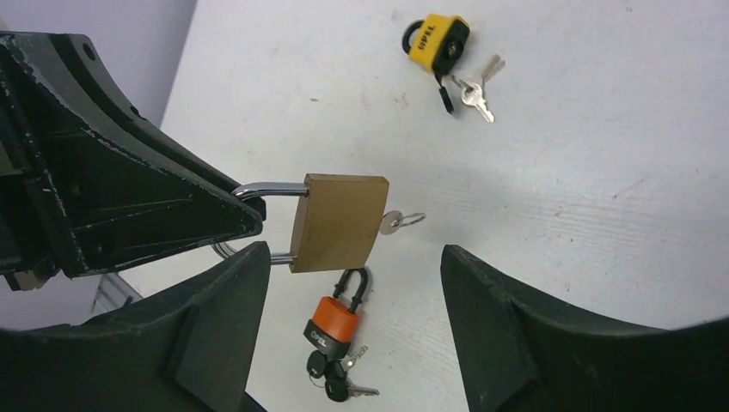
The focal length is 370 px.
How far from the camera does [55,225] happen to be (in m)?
0.151

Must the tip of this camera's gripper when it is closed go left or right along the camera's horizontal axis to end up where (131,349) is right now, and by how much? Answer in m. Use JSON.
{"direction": "left", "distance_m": 0.034}

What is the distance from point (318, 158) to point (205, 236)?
0.793 ft

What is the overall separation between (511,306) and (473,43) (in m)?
0.303

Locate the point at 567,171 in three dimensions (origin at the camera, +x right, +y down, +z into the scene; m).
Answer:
(0.147, -0.024, 0.264)

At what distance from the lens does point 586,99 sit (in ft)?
0.870

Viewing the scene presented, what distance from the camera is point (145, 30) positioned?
67.2cm

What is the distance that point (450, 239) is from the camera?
0.308 meters

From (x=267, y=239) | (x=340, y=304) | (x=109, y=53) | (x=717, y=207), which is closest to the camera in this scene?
(x=717, y=207)

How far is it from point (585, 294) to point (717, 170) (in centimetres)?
10.4

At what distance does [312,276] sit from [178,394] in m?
0.319

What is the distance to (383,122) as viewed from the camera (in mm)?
372

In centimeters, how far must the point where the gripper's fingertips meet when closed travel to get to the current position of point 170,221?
9.5

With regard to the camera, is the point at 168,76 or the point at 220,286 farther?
the point at 168,76

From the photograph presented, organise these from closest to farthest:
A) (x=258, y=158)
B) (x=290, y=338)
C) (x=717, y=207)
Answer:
(x=717, y=207) → (x=290, y=338) → (x=258, y=158)

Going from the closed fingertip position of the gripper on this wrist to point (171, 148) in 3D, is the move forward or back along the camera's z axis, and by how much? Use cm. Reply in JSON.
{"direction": "forward", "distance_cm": 3.3}

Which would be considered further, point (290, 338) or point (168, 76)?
point (168, 76)

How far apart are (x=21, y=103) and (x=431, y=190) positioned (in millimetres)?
268

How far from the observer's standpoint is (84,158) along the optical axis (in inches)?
5.98

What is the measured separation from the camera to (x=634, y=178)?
24.0 centimetres

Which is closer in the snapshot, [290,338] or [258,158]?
[290,338]

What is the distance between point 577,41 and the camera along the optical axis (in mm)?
276

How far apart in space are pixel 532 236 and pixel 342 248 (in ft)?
0.469

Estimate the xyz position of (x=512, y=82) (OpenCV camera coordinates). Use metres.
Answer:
(0.122, -0.099, 0.300)

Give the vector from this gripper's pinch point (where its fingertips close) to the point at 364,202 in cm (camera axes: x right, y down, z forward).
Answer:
(0.5, -2.0, 6.9)

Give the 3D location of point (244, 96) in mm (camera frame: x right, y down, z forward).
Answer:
(-167, -156, 531)

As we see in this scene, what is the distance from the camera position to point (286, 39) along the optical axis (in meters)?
0.496
